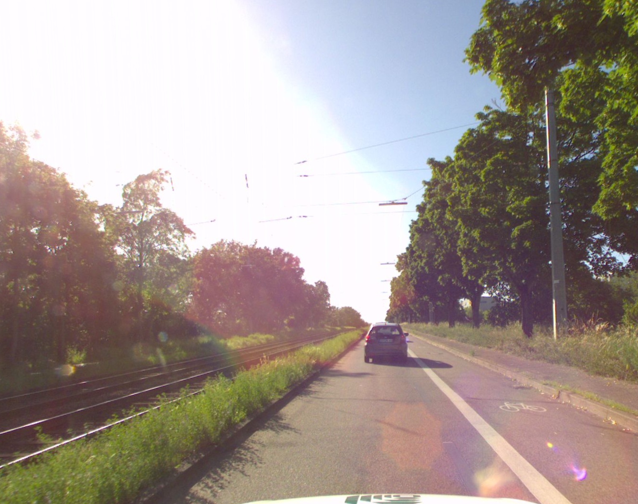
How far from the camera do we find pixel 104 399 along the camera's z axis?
10.9m

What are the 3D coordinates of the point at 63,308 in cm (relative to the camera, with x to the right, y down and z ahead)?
(-1313, 306, 2595)

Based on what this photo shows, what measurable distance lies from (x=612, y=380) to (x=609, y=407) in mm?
2845

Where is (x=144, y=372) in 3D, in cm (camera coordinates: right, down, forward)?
(-636, 450, 1767)

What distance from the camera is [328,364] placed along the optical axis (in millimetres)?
16089

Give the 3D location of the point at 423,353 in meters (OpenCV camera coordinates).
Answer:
(4.98, 4.71, 20.95)

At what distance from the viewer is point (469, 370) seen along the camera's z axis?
13.6 m

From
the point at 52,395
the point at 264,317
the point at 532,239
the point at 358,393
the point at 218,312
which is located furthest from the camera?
the point at 218,312

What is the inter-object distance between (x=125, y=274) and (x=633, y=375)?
32.3 m

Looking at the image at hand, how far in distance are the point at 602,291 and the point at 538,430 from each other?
61287mm

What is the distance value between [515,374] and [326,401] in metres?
5.97

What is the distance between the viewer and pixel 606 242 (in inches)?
911

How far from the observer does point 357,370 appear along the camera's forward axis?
14.1 m

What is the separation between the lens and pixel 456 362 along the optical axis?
16348mm

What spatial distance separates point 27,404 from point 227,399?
746cm

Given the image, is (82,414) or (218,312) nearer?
(82,414)

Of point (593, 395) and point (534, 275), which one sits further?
point (534, 275)

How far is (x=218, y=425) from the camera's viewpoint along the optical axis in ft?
18.2

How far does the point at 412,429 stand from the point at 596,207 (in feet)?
29.3

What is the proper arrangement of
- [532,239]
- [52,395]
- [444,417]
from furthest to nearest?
[532,239] → [52,395] → [444,417]

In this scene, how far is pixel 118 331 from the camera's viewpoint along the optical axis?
4481 cm

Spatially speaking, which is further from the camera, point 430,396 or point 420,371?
point 420,371

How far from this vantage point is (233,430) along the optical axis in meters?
6.00
